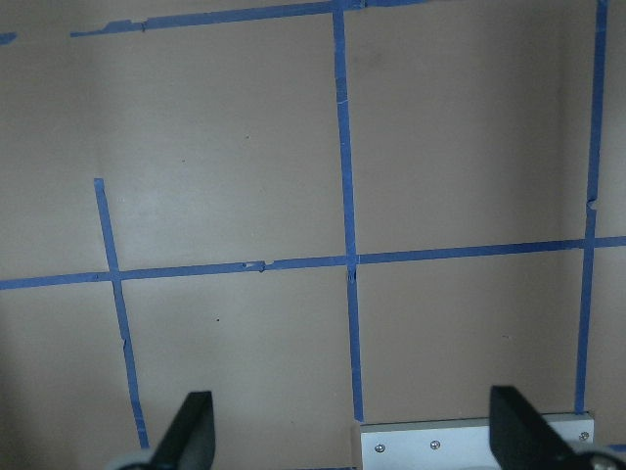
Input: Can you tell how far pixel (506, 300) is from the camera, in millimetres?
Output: approx. 471 mm
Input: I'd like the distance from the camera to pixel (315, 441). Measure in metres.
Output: approx. 0.516 m
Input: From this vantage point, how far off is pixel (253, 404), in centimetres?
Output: approx. 50.7 cm
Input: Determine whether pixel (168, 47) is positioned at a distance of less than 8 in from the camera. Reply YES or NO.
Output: NO
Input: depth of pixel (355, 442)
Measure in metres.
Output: approx. 0.515 m
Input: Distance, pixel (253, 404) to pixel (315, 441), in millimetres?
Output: approx. 82 mm
